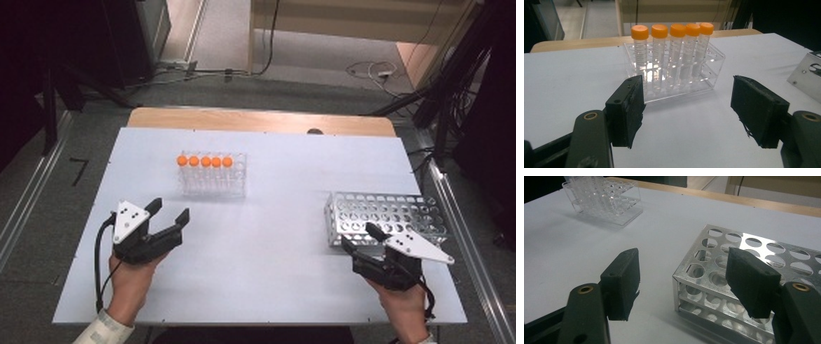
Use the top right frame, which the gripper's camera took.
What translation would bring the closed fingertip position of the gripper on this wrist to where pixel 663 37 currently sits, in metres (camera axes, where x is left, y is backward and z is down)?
(0.021, -0.078, -0.060)

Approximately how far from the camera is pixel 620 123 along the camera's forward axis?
72 mm

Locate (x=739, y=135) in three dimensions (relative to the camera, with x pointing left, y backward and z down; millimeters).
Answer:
(-99, -224, 76)

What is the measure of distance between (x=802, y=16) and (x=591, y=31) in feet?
7.232

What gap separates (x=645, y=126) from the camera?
21.8 cm

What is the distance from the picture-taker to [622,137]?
0.074m

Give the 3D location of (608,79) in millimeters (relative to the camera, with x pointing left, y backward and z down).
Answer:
(120, -288, -9)

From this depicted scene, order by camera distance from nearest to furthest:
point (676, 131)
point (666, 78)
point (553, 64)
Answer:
point (676, 131) → point (666, 78) → point (553, 64)

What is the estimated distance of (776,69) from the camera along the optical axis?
0.385 meters

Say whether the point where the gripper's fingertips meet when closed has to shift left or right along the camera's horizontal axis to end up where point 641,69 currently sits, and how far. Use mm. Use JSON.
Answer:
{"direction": "left", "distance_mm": 52}

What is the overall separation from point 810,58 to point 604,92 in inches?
15.69

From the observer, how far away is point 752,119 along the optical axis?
0.270 ft

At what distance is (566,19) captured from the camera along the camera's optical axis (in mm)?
2215

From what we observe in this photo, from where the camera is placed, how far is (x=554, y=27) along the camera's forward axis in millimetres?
1394

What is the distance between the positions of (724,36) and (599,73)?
45.5 cm

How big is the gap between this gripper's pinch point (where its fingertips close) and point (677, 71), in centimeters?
13.1

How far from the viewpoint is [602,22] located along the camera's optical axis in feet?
7.577

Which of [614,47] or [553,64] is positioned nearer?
[553,64]

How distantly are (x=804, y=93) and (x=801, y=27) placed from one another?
98.1cm

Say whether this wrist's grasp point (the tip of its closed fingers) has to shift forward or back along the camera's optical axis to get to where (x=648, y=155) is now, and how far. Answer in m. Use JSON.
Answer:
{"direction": "forward", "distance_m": 0.076}

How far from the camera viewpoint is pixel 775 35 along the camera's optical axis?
58.4 centimetres

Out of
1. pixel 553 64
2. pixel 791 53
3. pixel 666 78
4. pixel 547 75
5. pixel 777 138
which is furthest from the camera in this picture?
pixel 791 53

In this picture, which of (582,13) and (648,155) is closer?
(648,155)

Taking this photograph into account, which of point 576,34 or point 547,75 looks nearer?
point 547,75

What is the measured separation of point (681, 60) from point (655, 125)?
105 mm

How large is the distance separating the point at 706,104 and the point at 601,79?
0.200m

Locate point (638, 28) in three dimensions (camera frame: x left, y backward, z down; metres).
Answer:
(0.042, -0.184, -0.067)
